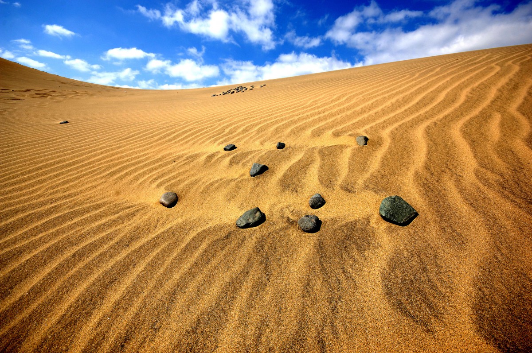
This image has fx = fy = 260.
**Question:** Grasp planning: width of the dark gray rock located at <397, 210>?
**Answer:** 13.0 cm

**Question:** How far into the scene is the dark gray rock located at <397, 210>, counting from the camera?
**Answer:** 90.4 cm

